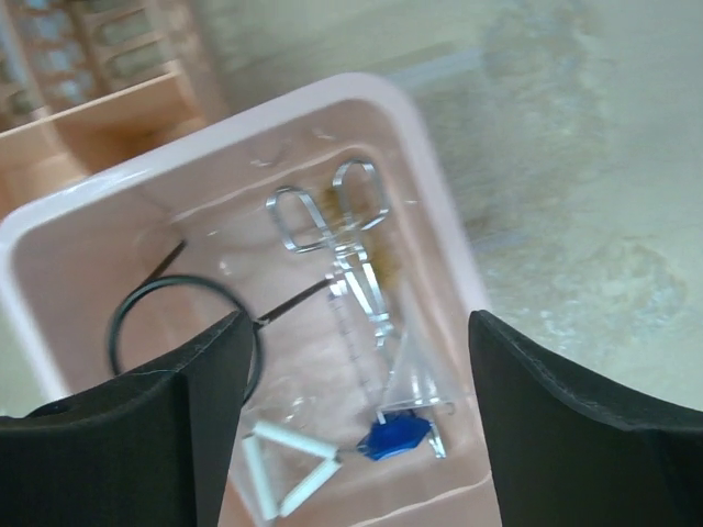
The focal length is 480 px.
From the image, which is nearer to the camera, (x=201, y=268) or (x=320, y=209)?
(x=320, y=209)

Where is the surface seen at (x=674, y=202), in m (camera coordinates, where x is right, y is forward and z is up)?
(0.244, 0.351, 0.046)

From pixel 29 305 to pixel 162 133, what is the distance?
0.17 m

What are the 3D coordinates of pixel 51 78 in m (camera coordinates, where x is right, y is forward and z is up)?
(-0.179, 0.289, 0.110)

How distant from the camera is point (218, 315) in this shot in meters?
0.37

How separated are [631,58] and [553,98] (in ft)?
0.21

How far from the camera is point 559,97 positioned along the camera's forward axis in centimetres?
34.6

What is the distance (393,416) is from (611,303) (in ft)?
0.62

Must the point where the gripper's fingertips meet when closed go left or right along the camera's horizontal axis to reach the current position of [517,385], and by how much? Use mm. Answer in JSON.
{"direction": "right", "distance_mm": 33}

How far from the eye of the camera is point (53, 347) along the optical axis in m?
0.23

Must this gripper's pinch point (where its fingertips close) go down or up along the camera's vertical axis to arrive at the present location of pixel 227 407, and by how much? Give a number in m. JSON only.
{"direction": "down", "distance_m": 0.020}

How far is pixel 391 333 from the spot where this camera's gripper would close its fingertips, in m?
0.22

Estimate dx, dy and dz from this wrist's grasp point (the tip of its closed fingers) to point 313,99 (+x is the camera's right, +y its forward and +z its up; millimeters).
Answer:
(-19, 62, 90)

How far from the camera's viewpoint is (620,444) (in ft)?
0.20

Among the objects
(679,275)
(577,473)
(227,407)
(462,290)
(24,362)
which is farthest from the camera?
(24,362)

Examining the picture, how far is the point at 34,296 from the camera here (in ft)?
0.76

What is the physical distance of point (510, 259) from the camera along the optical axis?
14.17 inches

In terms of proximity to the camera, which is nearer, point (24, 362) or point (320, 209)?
point (320, 209)

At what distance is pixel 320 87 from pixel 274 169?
0.11m

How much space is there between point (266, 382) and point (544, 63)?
0.32 m

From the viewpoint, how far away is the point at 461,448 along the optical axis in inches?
14.47

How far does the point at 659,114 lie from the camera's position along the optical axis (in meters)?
0.34

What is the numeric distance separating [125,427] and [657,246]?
0.39 m

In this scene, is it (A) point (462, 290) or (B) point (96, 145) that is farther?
(B) point (96, 145)

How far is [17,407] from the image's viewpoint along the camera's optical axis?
387 millimetres

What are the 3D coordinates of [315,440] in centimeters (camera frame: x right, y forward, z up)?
(-2.3, 30.3, -11.3)

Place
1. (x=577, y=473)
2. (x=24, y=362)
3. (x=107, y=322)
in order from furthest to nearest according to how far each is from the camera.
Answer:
1. (x=24, y=362)
2. (x=107, y=322)
3. (x=577, y=473)
